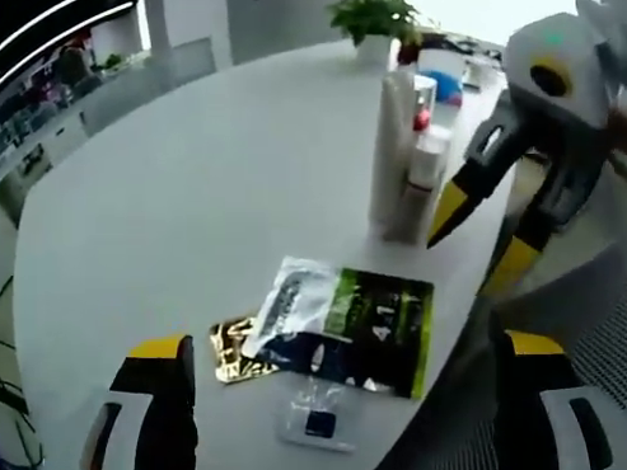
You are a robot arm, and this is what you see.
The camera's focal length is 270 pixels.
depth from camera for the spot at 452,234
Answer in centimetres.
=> 29.4 cm
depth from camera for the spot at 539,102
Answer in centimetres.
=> 10.4 cm
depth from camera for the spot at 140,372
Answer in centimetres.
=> 6.8 cm
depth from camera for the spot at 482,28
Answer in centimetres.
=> 131.5 cm
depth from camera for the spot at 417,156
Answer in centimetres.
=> 21.4 cm
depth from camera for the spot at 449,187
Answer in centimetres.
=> 16.7 cm
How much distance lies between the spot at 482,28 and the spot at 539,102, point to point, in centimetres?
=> 226.4 cm
